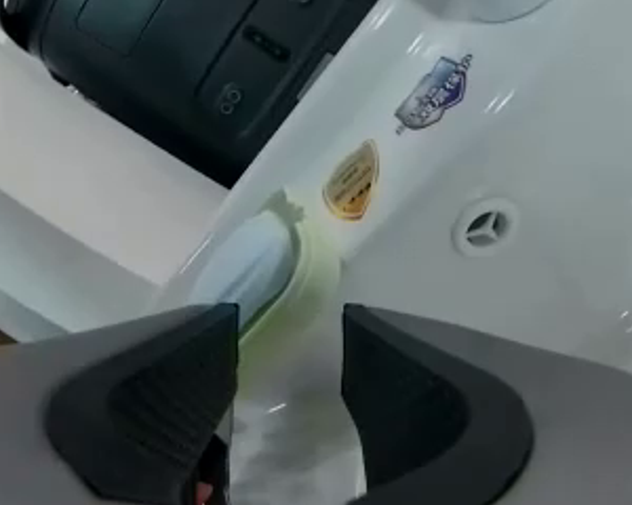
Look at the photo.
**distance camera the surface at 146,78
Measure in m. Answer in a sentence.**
In camera coordinates, the surface at 146,78 has a depth of 0.430 m.

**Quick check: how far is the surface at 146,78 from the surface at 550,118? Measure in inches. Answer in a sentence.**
A string stretched from the surface at 146,78 to the surface at 550,118 would measure 21.8 in.

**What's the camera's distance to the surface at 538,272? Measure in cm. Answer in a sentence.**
From where the picture was taken, the surface at 538,272 is about 12.7 cm away.

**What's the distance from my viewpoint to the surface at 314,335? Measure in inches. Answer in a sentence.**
The surface at 314,335 is at a depth of 6.2 in.

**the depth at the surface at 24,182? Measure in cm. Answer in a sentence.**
The estimated depth of the surface at 24,182 from the camera is 26.2 cm.

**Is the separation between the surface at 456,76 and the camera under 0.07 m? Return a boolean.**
False

